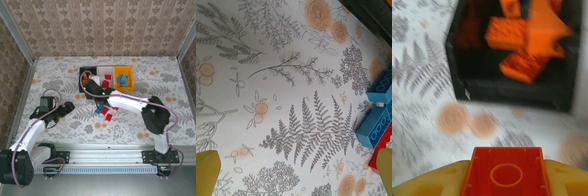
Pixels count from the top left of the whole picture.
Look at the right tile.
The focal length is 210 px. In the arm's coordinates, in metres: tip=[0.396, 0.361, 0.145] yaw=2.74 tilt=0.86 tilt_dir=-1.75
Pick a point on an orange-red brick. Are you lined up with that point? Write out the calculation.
Orange-red brick: at (507, 181)
Where the gripper would land, going straight down: (505, 170)
Offset right in the image: about 0.004 m
Offset up in the image: about -0.005 m
Image right, in the arm's axes = (cos(yaw), sin(yaw)) = (cos(2.74), sin(2.74)) = (-0.920, 0.391)
Image up, in the arm's axes = (-sin(yaw), cos(yaw)) = (-0.391, -0.920)
Move = offset right * image right + offset up * image up = 0.004 * (-0.920, 0.391) + (-0.005) * (-0.391, -0.920) = (-0.002, 0.006) m
Target = tip + move = (0.396, 0.361) + (-0.002, 0.006) = (0.394, 0.367) m
Distance to move = sqrt((-0.002)^2 + 0.006^2) = 0.006 m
Lined up (within 0.02 m)? 0.006 < 0.02, so yes
